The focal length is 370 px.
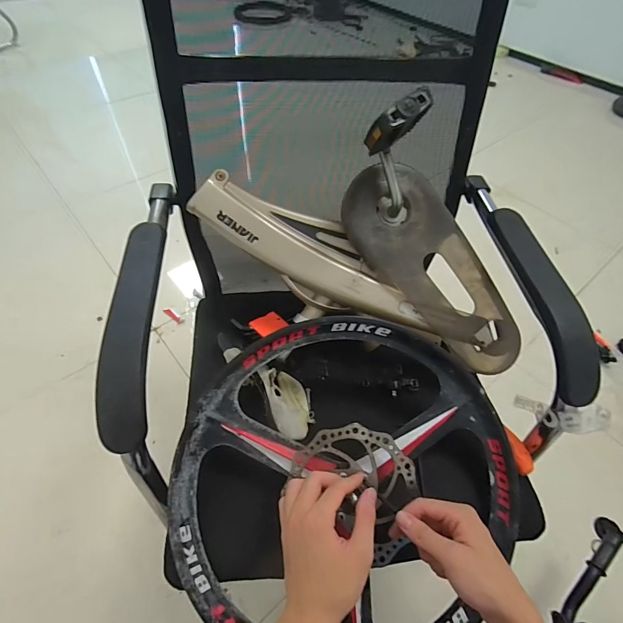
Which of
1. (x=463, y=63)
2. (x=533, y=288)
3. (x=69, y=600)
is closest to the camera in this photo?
(x=533, y=288)

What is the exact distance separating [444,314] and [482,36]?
1.190 feet

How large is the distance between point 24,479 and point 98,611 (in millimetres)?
362

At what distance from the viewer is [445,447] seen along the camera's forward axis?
0.49 meters

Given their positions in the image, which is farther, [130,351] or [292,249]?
[292,249]

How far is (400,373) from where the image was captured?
56.0 cm

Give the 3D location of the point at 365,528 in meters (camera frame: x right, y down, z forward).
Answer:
(0.052, 0.209, 0.355)

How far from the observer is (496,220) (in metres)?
0.52

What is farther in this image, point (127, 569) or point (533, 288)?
point (127, 569)

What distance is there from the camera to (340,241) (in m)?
0.54

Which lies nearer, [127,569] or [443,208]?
[443,208]

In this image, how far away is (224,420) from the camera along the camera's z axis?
0.45 metres

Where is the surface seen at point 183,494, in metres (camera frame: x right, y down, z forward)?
(-0.149, 0.214, 0.429)

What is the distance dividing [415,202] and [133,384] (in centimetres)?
43.2

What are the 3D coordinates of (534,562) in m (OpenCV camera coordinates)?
(0.548, 0.615, 0.904)

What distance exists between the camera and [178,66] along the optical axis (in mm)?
462

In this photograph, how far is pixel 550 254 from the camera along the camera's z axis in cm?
148.4

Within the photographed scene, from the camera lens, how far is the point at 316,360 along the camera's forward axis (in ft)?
1.94

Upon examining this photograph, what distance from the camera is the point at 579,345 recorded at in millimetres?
408

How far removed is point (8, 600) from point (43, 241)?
3.751ft

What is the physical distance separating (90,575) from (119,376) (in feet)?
2.40

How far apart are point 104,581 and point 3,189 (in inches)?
62.78

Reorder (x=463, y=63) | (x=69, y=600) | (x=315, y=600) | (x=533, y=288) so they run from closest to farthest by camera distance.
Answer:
1. (x=315, y=600)
2. (x=533, y=288)
3. (x=463, y=63)
4. (x=69, y=600)
